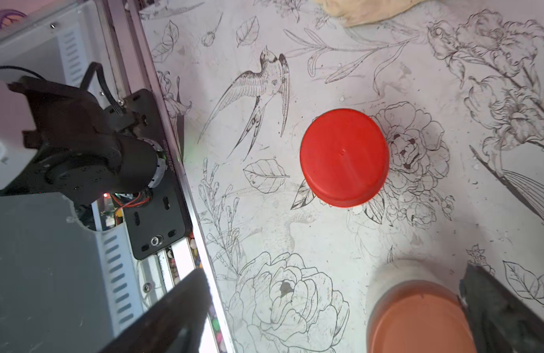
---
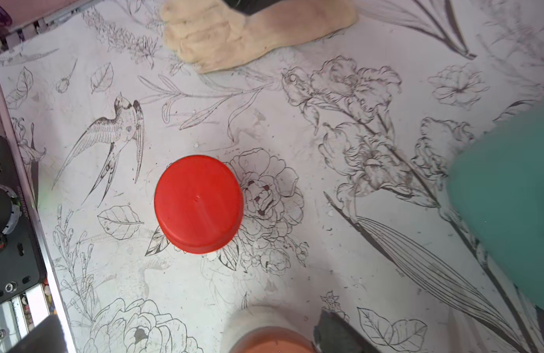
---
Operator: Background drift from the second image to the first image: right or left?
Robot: Right.
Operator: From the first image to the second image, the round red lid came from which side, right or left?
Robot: Right.
